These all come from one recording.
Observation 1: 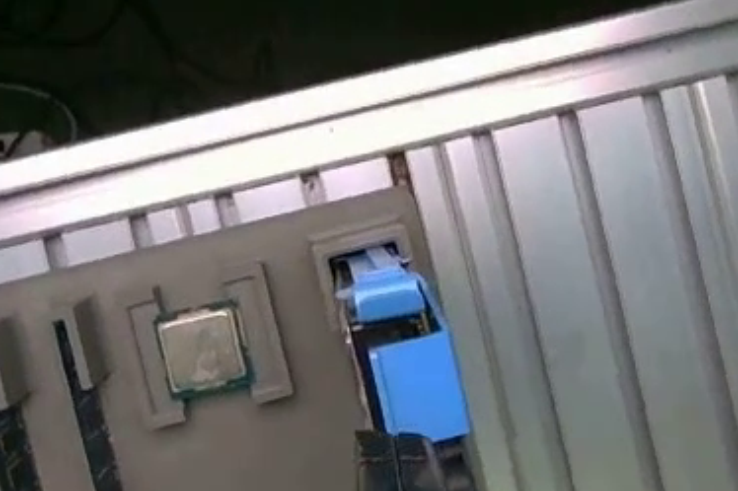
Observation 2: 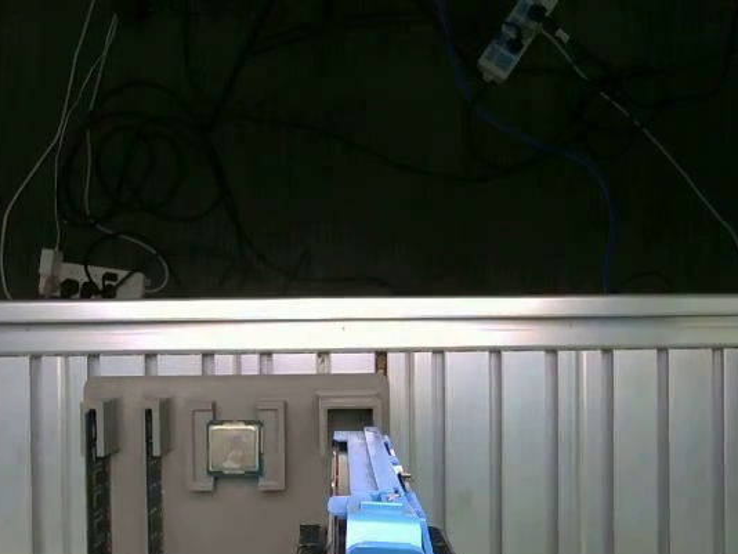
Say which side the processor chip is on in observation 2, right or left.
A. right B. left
B
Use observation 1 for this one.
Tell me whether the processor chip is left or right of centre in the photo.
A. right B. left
B
